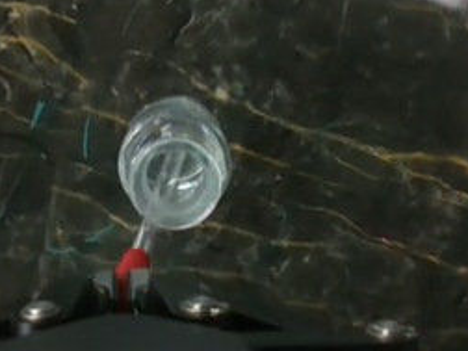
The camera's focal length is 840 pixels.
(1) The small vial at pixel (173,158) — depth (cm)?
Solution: 31.4 centimetres
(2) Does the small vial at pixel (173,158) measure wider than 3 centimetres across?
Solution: yes
